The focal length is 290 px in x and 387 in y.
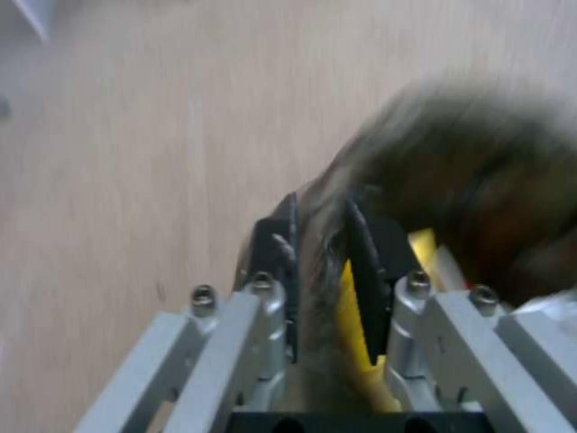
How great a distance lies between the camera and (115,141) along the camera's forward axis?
0.756 m

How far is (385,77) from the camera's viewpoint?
2.141 feet

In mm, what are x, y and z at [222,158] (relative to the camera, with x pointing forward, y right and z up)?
(637, -142, 99)

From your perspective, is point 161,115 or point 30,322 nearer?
point 30,322

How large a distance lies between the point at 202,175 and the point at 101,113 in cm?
43.7

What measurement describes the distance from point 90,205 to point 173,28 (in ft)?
1.872

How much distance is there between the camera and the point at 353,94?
0.649 meters

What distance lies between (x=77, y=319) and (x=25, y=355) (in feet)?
0.326

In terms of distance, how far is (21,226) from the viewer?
2.259ft

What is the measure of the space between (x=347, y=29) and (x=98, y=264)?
2.372ft

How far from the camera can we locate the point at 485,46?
631mm

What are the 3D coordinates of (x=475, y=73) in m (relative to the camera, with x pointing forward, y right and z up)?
(0.605, 0.388, 0.228)

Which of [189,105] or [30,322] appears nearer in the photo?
[30,322]

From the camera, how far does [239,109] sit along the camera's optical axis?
2.327ft

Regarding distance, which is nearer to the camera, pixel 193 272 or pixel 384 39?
pixel 193 272

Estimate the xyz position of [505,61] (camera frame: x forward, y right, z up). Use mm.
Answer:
(597, 446, 243)

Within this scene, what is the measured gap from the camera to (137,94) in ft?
2.752

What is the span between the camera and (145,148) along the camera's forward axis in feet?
2.329

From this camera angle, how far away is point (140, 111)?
791 mm

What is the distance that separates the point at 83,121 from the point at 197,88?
0.350 metres

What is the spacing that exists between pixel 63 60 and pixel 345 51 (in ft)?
3.437
